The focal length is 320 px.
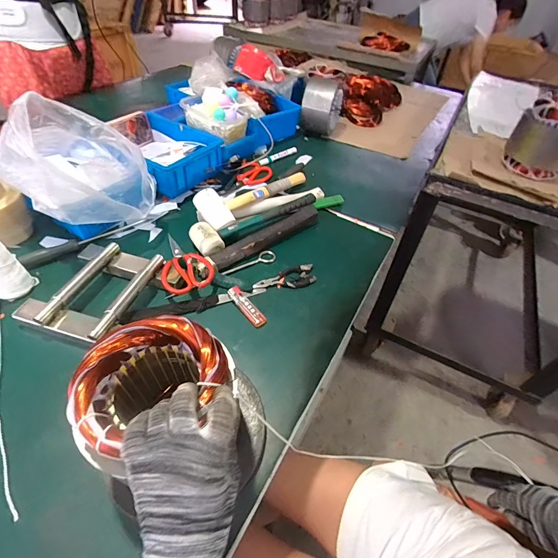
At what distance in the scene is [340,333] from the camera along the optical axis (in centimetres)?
53.4

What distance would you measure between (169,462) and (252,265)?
0.423 meters

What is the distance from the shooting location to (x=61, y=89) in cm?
105.4

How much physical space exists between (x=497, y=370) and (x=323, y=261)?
106.5 cm

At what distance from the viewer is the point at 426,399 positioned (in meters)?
1.209

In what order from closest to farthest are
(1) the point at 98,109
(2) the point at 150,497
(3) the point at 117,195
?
(2) the point at 150,497 < (3) the point at 117,195 < (1) the point at 98,109

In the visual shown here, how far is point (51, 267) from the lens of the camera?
0.593 meters

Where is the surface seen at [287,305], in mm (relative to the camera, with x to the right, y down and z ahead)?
(15, 46, 558)

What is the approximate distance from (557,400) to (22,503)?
1576 millimetres

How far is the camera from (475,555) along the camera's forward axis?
15.84 inches

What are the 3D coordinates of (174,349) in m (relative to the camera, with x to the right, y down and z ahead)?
(-0.113, 0.076, 0.350)

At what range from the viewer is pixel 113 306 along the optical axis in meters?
0.488

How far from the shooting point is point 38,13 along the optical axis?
91.4 cm

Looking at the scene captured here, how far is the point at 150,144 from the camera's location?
863 millimetres

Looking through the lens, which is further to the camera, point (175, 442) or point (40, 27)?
point (40, 27)

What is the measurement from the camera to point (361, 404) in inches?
45.83

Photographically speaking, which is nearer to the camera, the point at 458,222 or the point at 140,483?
the point at 140,483

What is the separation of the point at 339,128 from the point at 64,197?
0.834 m

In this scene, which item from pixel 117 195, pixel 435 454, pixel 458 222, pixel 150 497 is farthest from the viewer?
pixel 458 222

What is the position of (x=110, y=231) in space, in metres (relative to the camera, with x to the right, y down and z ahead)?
(-0.349, -0.099, 0.674)

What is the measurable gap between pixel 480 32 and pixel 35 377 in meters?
2.762

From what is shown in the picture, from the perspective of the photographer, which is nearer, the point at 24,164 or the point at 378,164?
the point at 24,164

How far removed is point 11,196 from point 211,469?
61.5cm
